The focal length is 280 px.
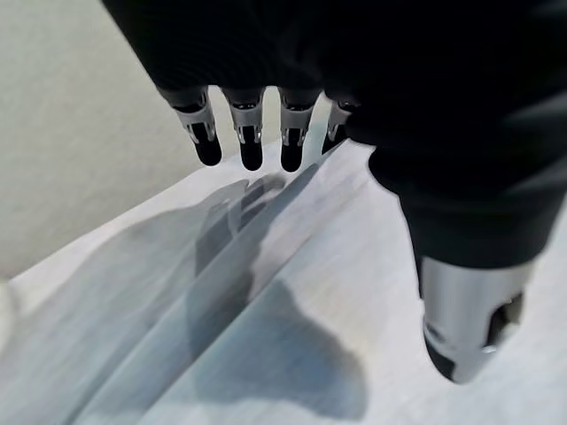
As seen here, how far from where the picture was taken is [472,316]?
0.075 meters

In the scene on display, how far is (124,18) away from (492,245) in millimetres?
103

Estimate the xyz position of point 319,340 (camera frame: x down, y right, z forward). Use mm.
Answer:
(48, 13, 118)

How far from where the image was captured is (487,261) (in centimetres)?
6.6

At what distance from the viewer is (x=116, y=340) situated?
0.145 meters

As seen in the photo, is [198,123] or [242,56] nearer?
[242,56]

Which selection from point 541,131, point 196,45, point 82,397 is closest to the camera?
point 541,131

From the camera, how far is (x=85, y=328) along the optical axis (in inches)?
6.12

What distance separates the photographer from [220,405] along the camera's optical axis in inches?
4.37

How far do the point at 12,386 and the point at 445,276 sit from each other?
0.211 m

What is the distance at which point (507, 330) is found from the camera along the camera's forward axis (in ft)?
0.252

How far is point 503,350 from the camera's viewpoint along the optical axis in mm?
114

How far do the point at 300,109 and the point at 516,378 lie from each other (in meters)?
0.150

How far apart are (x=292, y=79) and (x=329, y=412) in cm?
11.5

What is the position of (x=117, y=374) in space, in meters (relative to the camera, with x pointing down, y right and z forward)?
(0.070, -0.083, 0.133)

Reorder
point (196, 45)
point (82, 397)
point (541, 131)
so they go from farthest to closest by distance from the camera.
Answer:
point (82, 397)
point (196, 45)
point (541, 131)

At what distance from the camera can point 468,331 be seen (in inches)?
3.08

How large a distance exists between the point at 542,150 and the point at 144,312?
0.171 metres

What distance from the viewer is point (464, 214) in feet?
0.199

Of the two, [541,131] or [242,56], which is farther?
[242,56]

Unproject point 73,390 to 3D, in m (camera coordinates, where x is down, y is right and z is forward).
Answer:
(0.079, -0.105, 0.135)

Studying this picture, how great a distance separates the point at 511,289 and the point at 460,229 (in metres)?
0.024
